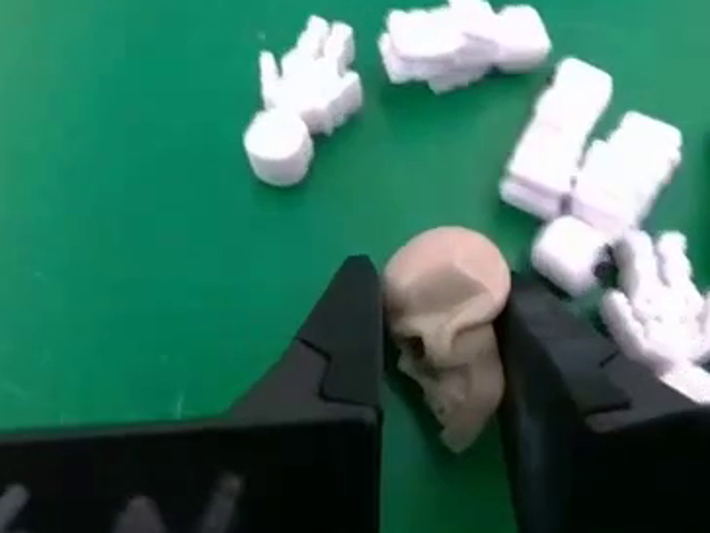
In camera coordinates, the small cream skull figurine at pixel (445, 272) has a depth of 0.09 meters.
